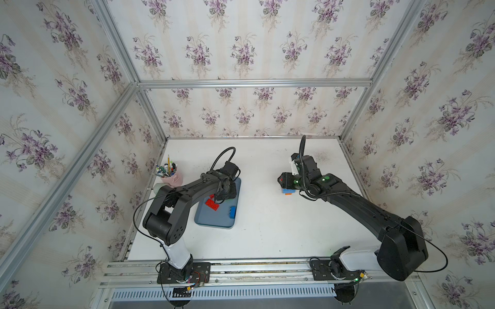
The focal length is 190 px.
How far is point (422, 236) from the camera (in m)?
0.433
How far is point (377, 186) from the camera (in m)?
0.982
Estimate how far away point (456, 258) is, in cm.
61.6
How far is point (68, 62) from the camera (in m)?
0.619
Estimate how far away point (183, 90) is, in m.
1.033
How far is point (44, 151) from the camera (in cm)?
54.2
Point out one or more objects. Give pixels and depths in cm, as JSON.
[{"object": "pink pen holder cup", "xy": [170, 180], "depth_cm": 92.7}, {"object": "aluminium base rail", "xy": [281, 281], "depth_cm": 73.4}]
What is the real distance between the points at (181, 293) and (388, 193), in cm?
101.3
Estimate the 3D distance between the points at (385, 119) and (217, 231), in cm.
97.4
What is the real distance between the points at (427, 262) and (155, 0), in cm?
119.2
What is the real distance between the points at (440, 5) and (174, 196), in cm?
109.8
